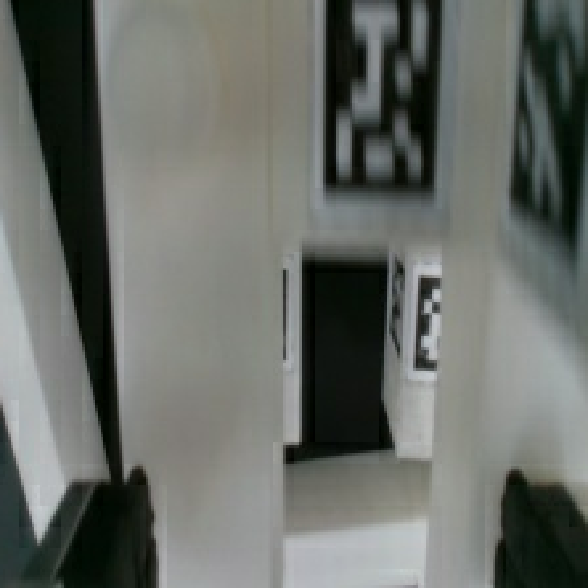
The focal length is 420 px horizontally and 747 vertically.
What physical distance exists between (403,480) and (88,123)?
163mm

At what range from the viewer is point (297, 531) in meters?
0.179

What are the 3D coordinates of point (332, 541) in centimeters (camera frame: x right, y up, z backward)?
(1.6, -5.8, -17.5)

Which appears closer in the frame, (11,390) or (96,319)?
(11,390)

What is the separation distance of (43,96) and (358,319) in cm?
14.8

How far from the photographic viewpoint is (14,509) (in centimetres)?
21.8

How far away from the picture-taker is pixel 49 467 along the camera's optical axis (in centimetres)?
18.1

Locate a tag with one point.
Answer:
[388,91]

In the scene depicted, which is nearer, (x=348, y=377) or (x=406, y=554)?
(x=406, y=554)

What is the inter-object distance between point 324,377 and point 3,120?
5.75 inches

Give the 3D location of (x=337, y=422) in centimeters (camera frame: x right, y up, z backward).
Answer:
(2.1, -3.5, -20.2)

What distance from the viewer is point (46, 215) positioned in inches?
7.26

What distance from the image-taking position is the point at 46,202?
0.607ft

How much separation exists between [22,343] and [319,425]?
12.8 cm

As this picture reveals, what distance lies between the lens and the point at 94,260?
7.62 inches

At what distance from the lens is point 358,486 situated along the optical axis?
18.7cm

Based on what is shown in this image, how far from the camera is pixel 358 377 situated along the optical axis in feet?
0.644
